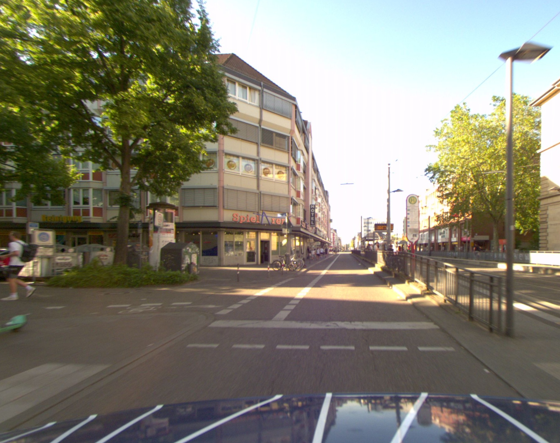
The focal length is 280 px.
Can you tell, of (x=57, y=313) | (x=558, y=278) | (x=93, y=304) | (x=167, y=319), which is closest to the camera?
(x=167, y=319)

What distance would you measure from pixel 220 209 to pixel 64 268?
471 inches

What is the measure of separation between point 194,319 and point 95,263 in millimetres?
8090

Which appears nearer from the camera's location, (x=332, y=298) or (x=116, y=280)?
(x=332, y=298)

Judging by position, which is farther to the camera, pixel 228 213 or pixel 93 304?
pixel 228 213

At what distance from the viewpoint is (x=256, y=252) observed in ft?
85.4

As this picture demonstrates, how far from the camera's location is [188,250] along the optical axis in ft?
51.8

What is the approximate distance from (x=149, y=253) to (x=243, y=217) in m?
8.30

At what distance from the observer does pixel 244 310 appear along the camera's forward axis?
25.3 feet

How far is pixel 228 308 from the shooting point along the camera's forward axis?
799 centimetres

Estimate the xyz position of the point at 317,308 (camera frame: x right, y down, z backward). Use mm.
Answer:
(1049, 2344, -7365)

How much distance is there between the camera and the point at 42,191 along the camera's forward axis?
23.7 m

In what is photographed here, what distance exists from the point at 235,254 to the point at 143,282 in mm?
13012

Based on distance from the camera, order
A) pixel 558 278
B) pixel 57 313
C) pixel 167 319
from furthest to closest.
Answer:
pixel 558 278
pixel 57 313
pixel 167 319

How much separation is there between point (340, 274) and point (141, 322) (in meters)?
10.8

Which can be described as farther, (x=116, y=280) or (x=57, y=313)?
(x=116, y=280)

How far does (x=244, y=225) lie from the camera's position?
2432 centimetres

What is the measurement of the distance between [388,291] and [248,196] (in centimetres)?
1810

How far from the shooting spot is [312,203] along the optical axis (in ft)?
135

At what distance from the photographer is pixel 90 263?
1286 cm

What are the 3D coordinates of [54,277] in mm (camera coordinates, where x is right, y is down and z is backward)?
(-9160, 2407, -13399)

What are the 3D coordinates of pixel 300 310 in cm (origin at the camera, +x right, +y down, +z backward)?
(57, 236, -734)

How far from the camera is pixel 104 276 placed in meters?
12.6
